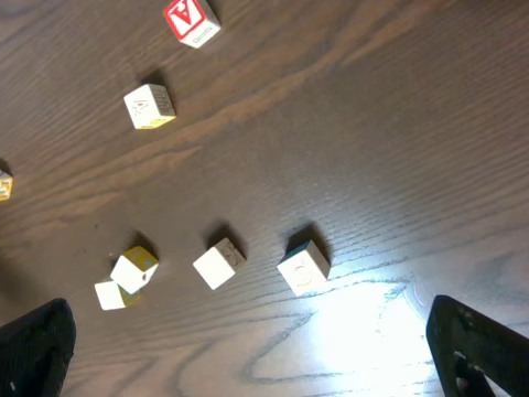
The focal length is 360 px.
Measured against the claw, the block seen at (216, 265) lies left.
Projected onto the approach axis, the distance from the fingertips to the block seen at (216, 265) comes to 0.191 meters.
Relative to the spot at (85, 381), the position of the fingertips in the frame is higher.
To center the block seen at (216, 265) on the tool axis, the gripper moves 0.025 meters left and 0.116 meters down.
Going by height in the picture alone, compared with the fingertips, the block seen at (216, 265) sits higher.
